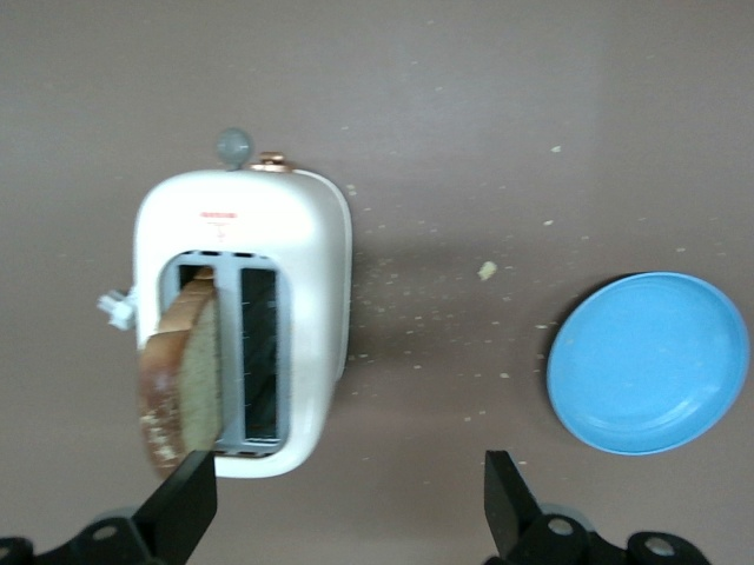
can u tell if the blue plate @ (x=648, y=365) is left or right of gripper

Hmm, right.

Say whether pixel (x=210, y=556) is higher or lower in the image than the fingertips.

In the image, pixel (x=210, y=556) appears lower than the fingertips.

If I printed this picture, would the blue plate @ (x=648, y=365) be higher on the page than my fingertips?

Yes.

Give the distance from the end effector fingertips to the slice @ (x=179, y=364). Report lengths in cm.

Around 12.9 centimetres to the slice @ (x=179, y=364).

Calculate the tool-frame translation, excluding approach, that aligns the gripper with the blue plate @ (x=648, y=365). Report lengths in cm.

Move the gripper 29.0 centimetres to the right and 4.7 centimetres down.

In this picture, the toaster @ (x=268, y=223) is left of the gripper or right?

Left, no doubt.

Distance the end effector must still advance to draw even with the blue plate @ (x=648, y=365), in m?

0.309 metres ahead.

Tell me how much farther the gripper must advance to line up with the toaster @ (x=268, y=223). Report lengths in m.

About 0.133 metres.

